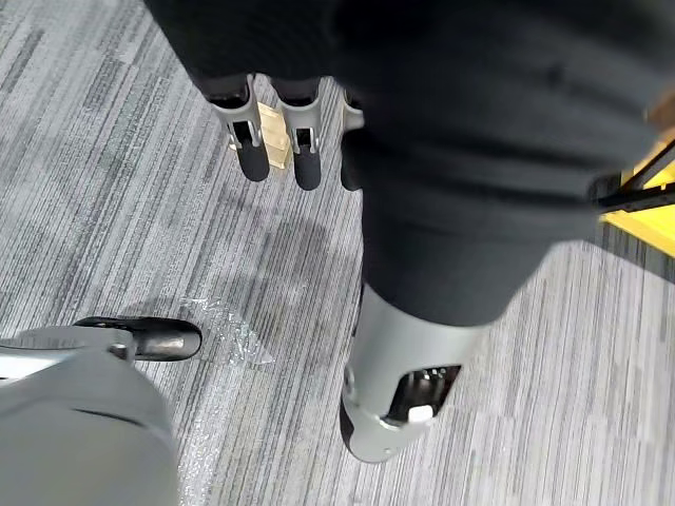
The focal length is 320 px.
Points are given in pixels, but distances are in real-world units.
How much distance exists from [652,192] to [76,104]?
1.07 meters

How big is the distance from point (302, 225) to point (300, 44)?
57.0 cm

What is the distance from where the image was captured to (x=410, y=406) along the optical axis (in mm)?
134

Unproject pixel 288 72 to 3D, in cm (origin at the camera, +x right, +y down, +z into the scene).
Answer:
(-1.3, -4.2, 7.0)

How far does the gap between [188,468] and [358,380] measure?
57.3 cm

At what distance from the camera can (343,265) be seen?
2.115 ft

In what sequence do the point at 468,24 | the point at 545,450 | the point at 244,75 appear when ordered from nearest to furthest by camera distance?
1. the point at 468,24
2. the point at 244,75
3. the point at 545,450

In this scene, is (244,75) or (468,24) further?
(244,75)

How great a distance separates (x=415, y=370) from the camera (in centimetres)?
12.0

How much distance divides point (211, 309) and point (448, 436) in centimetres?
52.4

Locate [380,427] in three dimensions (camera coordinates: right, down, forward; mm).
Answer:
(16, 77, 150)

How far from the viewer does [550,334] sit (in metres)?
0.74

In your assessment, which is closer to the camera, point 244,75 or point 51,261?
point 244,75

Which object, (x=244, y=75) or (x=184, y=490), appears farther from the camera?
(x=184, y=490)

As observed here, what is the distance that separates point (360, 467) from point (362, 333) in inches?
24.38

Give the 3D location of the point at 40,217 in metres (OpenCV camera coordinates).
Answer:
(-0.505, -0.075, 0.525)

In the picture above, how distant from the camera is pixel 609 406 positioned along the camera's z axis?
782 mm

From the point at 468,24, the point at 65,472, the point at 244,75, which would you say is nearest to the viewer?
the point at 468,24

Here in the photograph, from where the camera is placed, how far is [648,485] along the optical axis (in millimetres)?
807

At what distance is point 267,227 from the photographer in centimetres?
61.1

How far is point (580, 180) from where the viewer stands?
0.06 meters

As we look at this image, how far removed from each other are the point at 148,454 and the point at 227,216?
1.483 ft

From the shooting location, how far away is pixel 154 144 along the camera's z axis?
582mm
